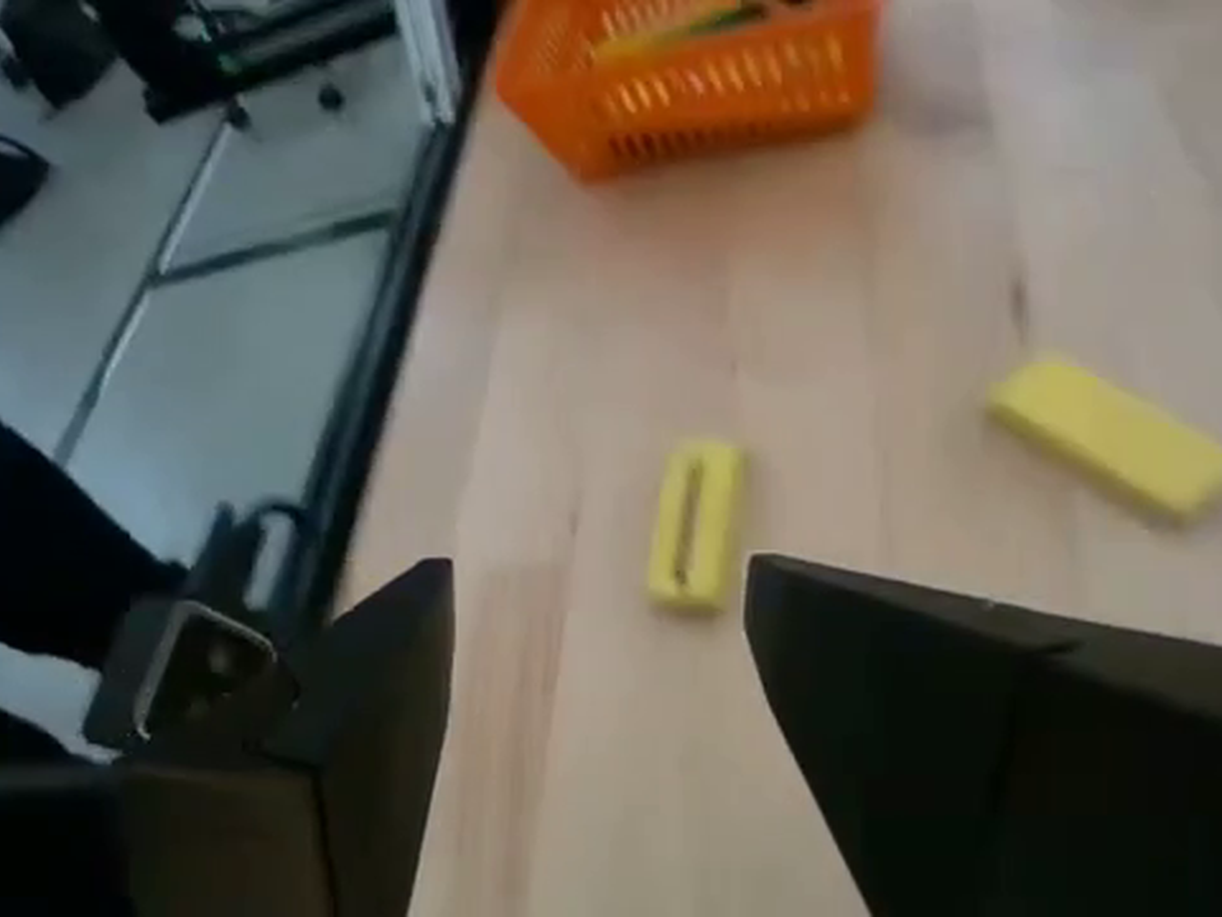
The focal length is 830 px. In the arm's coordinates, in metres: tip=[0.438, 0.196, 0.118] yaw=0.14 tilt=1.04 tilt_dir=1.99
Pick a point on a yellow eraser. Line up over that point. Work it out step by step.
Yellow eraser: pixel (1157, 459)
Spot straight below the gripper: (802, 808)
Gap right in the picture ≈ 0.101 m
Gap up in the picture ≈ 0.070 m
Picture right, in the arm's axes = (cos(yaw), sin(yaw)) = (cos(0.14), sin(0.14)) = (0.990, 0.140)
Picture up, in the arm's axes = (-sin(yaw), cos(yaw)) = (-0.140, 0.990)
Move = gap right × picture right + gap up × picture up = 0.101 × (0.990, 0.140) + 0.070 × (-0.140, 0.990) = (0.090, 0.083) m
Goal = tip + move = (0.438, 0.196) + (0.090, 0.083) = (0.528, 0.279) m
Length of the move = √(0.090² + 0.083²) = 0.122 m
Lined up already (within 0.02 m)? 0.122 ≥ 0.02, so no
